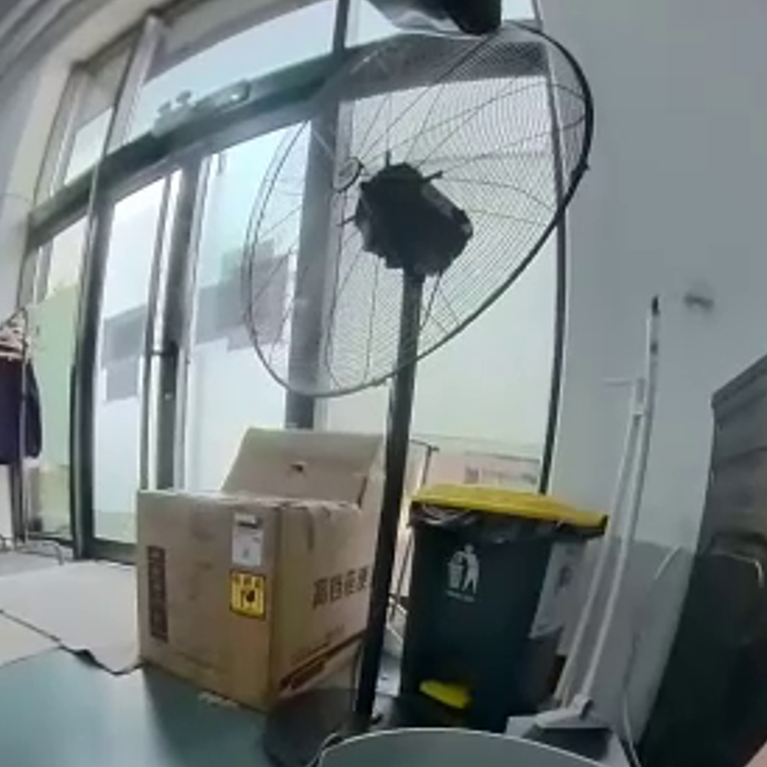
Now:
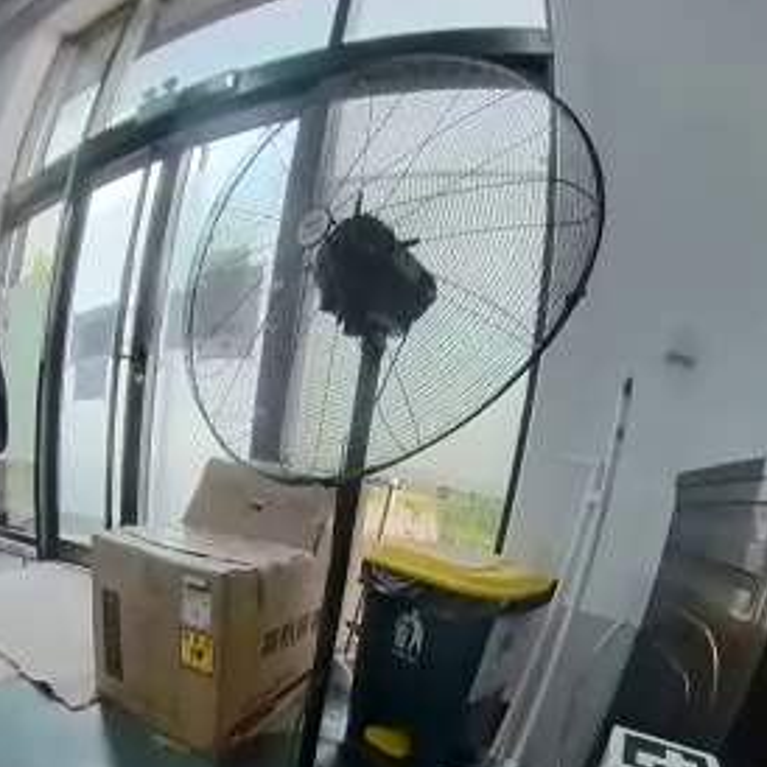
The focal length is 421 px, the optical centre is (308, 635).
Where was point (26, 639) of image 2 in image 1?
[66, 617]
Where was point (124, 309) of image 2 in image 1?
[153, 310]
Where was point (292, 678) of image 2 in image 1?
[343, 637]
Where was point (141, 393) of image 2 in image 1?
[173, 389]
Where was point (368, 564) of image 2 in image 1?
[417, 505]
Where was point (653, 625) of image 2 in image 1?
[711, 539]
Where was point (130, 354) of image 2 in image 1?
[161, 350]
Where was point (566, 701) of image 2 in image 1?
[629, 635]
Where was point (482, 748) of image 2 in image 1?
[545, 695]
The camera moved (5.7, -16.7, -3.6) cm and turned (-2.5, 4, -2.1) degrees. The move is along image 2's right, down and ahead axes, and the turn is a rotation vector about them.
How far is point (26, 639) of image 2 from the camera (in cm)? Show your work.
Match in image 1: (66, 617)
Lens distortion: too large to triangulate
Estimated depth ≈ 138.2 cm
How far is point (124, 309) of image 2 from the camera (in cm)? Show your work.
Match in image 1: (153, 310)
Lens distortion: too large to triangulate
Estimated depth ≈ 168.7 cm
